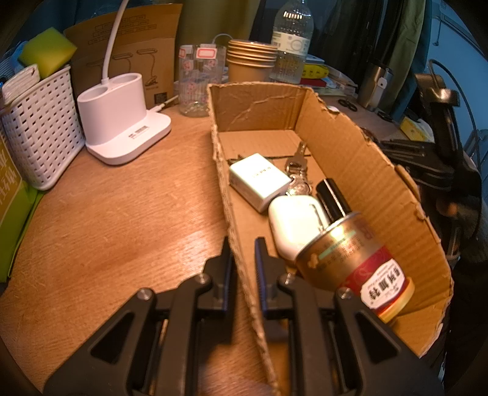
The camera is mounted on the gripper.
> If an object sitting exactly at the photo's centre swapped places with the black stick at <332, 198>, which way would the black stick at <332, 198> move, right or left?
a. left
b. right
a. left
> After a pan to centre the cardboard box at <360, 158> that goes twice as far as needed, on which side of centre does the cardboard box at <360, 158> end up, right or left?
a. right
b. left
b. left
